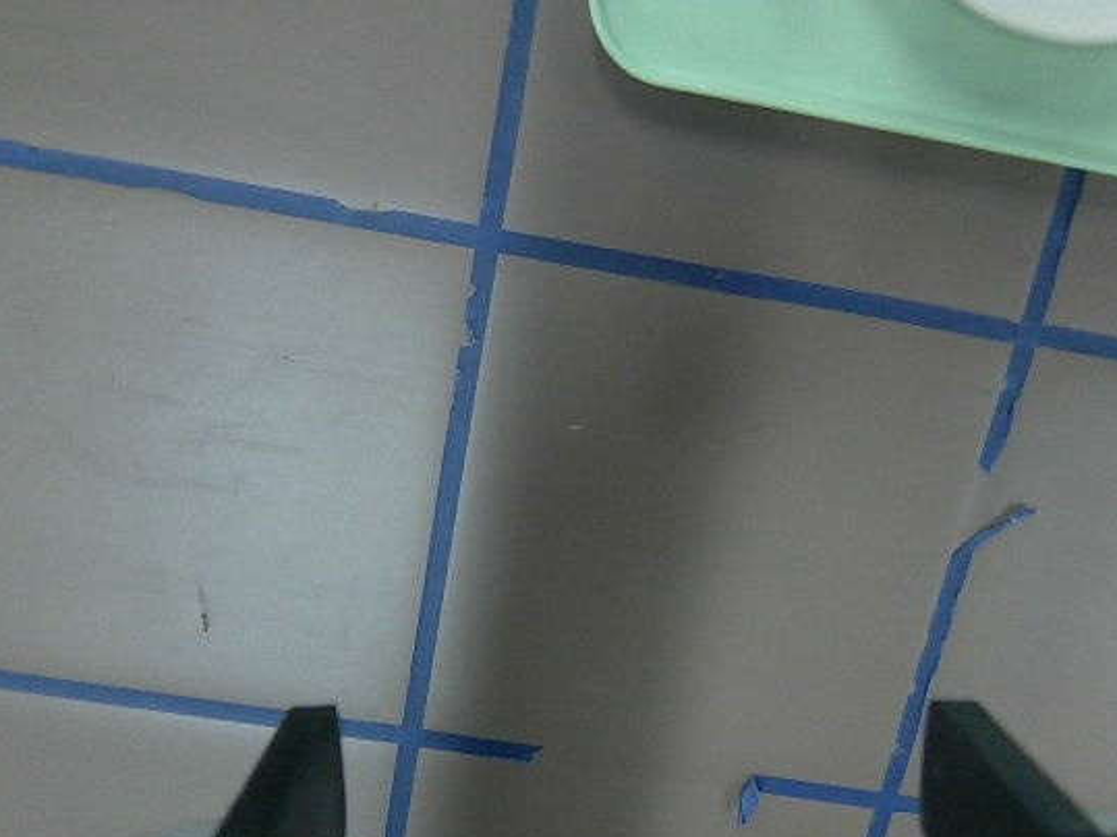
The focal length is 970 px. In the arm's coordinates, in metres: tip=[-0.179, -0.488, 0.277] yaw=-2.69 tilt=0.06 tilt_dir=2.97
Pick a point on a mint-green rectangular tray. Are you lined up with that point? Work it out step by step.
Mint-green rectangular tray: pixel (912, 67)
Where the gripper would land: (569, 433)
Gap right in the picture ≈ 0.140 m
Gap up in the picture ≈ 0.147 m
Picture right, in the arm's axes = (cos(yaw), sin(yaw)) = (cos(-2.69), sin(-2.69)) = (-0.900, -0.436)
Picture up, in the arm's axes = (-sin(yaw), cos(yaw)) = (0.436, -0.900)
Move = gap right · picture right + gap up · picture up = 0.140 · (-0.900, -0.436) + 0.147 · (0.436, -0.900) = (-0.062, -0.193) m
New position = tip + move = (-0.179, -0.488) + (-0.062, -0.193) = (-0.241, -0.681) m
Distance to move = √((-0.062)² + (-0.193)²) = 0.203 m
Lined up (within 0.02 m)? 0.203 ≥ 0.02, so no
